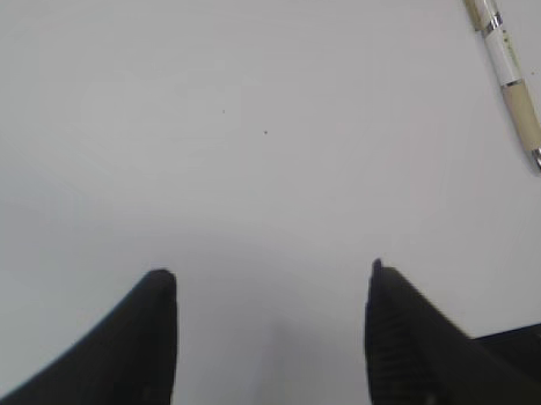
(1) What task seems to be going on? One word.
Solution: Grasping
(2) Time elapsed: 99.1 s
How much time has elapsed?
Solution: The elapsed time is 99.1 s.
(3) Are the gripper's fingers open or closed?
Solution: Open, with a gap between them
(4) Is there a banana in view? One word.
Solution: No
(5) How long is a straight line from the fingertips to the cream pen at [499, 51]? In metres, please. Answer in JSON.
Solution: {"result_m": 0.255}
